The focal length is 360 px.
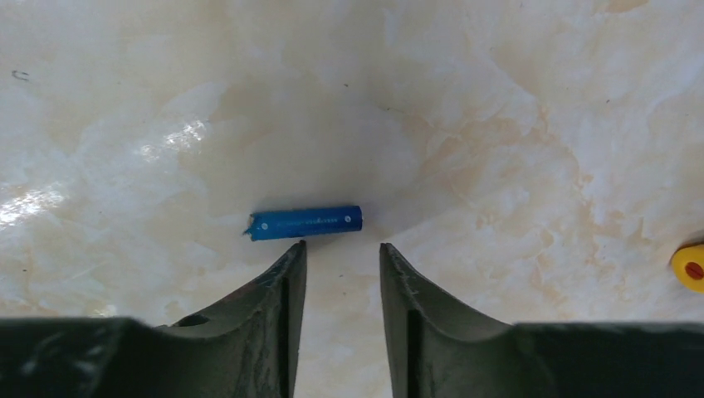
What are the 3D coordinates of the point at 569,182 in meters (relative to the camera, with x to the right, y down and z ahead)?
(0.101, -0.009, 0.165)

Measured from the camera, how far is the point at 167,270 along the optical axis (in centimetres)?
14.3

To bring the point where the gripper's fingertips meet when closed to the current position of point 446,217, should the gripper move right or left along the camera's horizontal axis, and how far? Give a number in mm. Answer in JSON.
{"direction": "right", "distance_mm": 46}

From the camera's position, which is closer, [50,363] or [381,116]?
[50,363]

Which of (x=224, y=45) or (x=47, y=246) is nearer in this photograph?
(x=224, y=45)

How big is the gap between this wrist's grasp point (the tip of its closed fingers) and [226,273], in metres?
0.050

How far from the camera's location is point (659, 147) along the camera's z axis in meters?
0.164

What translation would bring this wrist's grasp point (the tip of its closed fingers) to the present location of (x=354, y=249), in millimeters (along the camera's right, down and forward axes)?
(5, 1, 9)

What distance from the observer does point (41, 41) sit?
0.305ft

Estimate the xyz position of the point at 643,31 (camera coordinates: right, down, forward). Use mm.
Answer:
(106, -62, 129)

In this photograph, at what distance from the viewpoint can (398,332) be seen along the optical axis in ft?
0.313

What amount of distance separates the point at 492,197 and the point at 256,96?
0.108m

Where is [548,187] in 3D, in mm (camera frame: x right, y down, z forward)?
(90, -6, 163)

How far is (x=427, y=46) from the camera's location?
0.116 metres

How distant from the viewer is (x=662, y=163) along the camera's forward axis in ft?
0.560

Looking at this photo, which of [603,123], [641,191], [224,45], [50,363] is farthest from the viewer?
[641,191]

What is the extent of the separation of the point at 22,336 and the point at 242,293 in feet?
0.198

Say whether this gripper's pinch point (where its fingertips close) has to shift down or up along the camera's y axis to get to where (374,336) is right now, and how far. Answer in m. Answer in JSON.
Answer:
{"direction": "down", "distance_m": 0.054}

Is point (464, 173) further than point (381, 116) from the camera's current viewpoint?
Yes

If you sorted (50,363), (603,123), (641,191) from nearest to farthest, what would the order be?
1. (50,363)
2. (603,123)
3. (641,191)

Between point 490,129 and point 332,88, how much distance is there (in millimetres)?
64

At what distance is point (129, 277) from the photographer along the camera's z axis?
0.141m

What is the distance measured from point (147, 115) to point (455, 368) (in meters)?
0.109

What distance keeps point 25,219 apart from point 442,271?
6.64 inches

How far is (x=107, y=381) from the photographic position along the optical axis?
3.2cm

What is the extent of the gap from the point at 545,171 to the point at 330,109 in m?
0.101

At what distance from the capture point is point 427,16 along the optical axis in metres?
0.110
